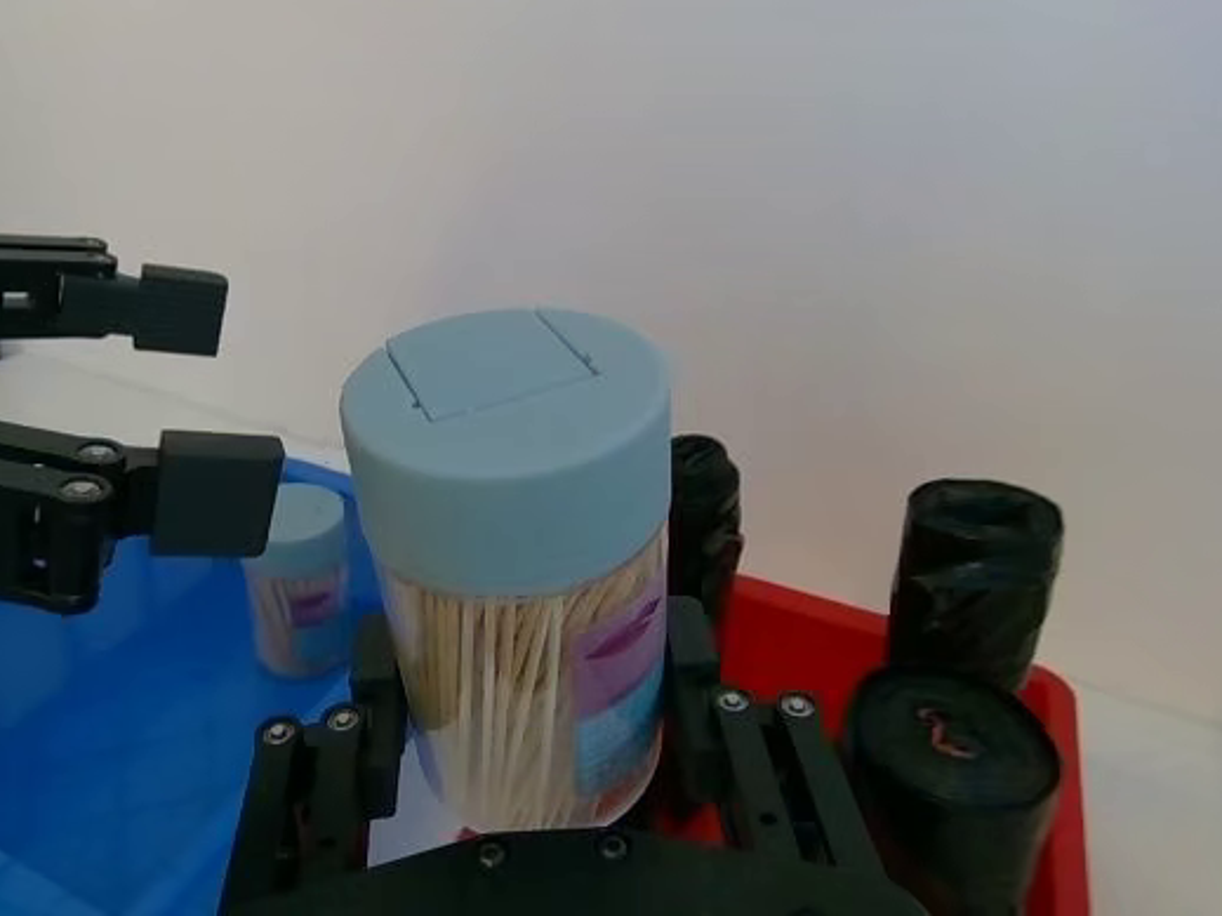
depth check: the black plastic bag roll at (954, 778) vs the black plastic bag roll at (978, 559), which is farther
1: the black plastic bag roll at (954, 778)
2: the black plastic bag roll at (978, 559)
2
